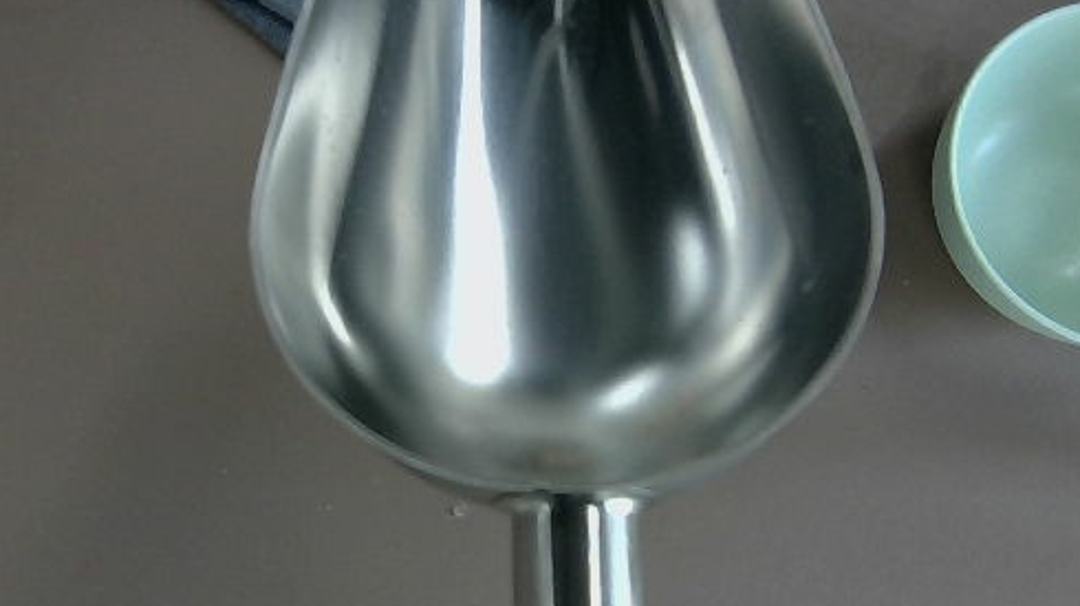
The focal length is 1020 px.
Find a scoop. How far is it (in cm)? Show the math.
Location: (567, 217)
Opposite edges: (276, 339), (849, 339)
Apparent size = 849 − 276 = 573 px
Actual size ≈ 8.6 cm
Depth = focal length × actual size / apparent size = 1020 × 8.6 / 573 = 15.3 cm
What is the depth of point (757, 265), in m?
0.153
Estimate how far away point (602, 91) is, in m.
0.161
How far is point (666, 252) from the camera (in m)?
0.153
